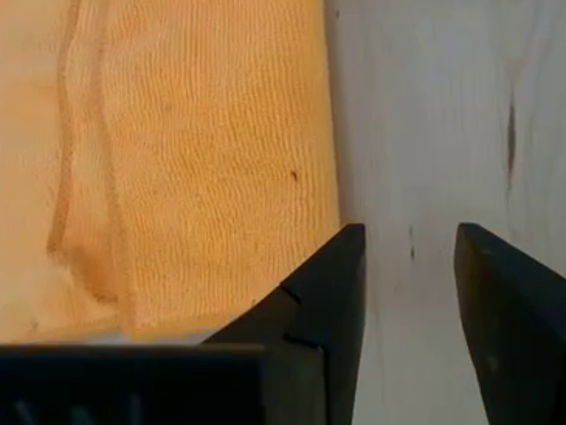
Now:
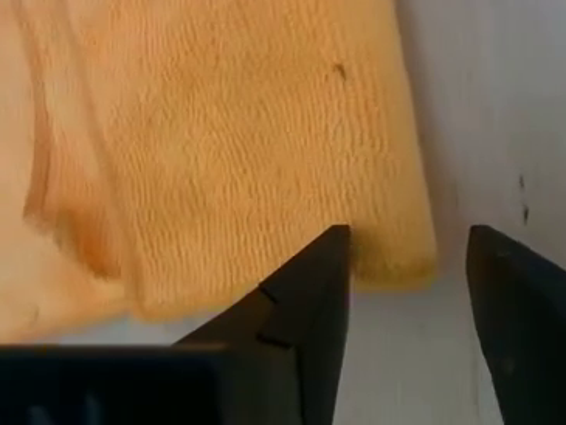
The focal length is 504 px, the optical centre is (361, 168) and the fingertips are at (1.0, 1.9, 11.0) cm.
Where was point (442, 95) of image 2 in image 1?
[359, 184]
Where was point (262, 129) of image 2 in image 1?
[237, 207]
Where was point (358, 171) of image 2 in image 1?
[297, 240]
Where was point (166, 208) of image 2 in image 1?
[159, 256]
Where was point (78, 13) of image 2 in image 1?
[111, 110]
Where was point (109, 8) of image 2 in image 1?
[135, 111]
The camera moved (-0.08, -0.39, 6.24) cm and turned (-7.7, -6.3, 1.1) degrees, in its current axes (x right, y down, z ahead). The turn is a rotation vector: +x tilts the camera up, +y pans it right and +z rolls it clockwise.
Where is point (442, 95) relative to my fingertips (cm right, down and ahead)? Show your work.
Same point in image 1: (359, 184)
Lens distortion: small
Corrected for the turn = (359, 184) rotated by (7.7, 6.3, -1.1) degrees = (414, 115)
Disparity in x = 414 - 442 = -28 px
Pixels from centre = 414 - 361 = 53 px
Depth = (focal length × move right - pixels from centre × move ahead) / disparity = (504 × (-0.08) - 53 × 6.24) / (-28) = (-40.32 - 330.72) / (-28) = -371.04 / (-28) = 13.3 cm
Right of the camera = (x - centre x) × depth / focal length = (442 - 361) × 13.3 / 504 = 2.1 cm
Down from the camera = (y - centre y) × depth / focal length = (95 - 168) × 13.3 / 504 = -1.9 cm
From the fingertips = (right, down, depth) - fingertips = (2.1, -1.9, 13.3) - (1.0, 1.9, 11.0) = (1.1, -3.8, 2.3) cm
Is that point where the fingertips would close? no
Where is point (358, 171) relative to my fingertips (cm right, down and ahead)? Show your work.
Same point in image 1: (297, 240)
Lens distortion: small
Corrected for the turn = (297, 240) rotated by (7.7, 6.3, -1.1) degrees = (354, 172)
Disparity in x = 354 - 358 = -4 px, too small to triangulate
Depth ≈ 12.6 cm
Right of the camera = (x - centre x) × depth / focal length = (358 - 361) × 12.6 / 504 = -0.1 cm
Down from the camera = (y - centre y) × depth / focal length = (171 - 168) × 12.6 / 504 = 0.1 cm
From the fingertips = (right, down, depth) - fingertips = (-0.1, 0.1, 12.6) - (1.0, 1.9, 11.0) = (-1.1, -1.8, 1.6) cm
Is that point where the fingertips would close? no
